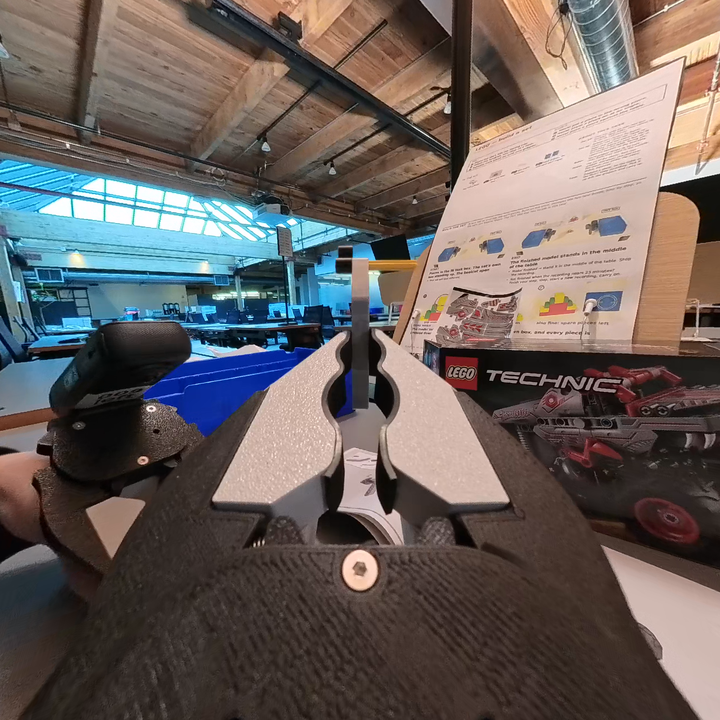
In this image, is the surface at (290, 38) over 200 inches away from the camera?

No.

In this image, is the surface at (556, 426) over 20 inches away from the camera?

No.

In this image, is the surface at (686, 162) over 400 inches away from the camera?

No.

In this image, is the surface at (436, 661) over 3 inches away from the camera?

No.

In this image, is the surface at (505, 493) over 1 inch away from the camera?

Yes.

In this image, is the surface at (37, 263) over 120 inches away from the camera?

Yes.

